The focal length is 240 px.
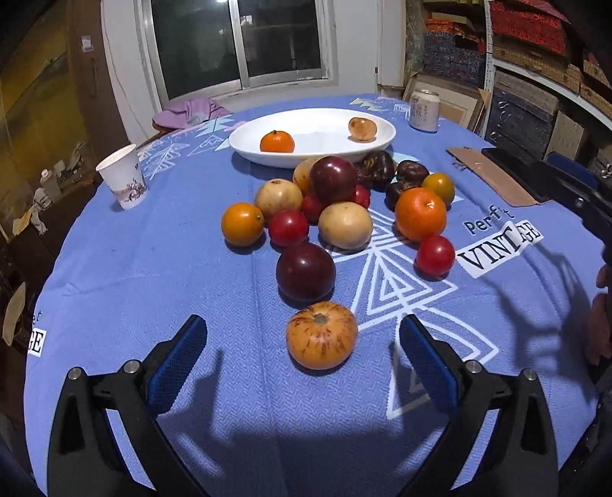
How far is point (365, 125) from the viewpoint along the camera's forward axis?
0.311 m

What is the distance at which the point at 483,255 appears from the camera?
6.71 inches

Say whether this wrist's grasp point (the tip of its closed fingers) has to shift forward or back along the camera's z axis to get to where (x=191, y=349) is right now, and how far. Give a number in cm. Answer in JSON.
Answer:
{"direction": "back", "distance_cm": 4.1}

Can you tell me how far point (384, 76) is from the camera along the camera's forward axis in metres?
1.218

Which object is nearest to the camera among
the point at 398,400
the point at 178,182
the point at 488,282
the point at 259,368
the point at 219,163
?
the point at 398,400

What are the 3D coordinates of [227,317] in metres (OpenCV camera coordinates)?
(-0.052, 0.046, 0.154)

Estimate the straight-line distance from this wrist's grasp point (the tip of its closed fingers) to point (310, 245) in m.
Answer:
0.046

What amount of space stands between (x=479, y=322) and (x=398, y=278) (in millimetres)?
73

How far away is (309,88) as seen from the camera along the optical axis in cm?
123.5

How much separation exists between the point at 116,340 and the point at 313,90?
5.201 ft

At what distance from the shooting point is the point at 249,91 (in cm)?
117.0

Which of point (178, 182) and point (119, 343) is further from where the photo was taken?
point (178, 182)

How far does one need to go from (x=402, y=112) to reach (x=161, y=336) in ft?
2.149

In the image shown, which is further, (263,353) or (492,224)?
(492,224)

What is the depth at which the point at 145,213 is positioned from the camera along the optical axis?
0.265m

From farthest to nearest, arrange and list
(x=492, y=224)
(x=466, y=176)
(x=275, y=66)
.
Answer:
(x=275, y=66), (x=466, y=176), (x=492, y=224)

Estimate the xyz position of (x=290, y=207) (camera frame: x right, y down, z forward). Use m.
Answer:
(-0.011, -0.039, 0.206)

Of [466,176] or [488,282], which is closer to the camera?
[488,282]

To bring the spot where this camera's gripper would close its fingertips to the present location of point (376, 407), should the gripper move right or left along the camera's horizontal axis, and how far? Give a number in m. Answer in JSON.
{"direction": "right", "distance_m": 0.042}

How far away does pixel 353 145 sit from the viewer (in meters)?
0.327

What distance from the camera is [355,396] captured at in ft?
0.367

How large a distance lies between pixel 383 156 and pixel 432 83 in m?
1.443

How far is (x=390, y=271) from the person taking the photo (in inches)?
6.83

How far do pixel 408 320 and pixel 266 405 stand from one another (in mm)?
89

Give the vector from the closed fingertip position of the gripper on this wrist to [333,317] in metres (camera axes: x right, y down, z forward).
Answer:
(0.017, -0.001, -0.011)

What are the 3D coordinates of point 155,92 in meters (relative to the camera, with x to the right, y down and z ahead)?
(-0.910, -0.989, 0.995)

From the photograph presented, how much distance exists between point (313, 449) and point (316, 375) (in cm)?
4.5
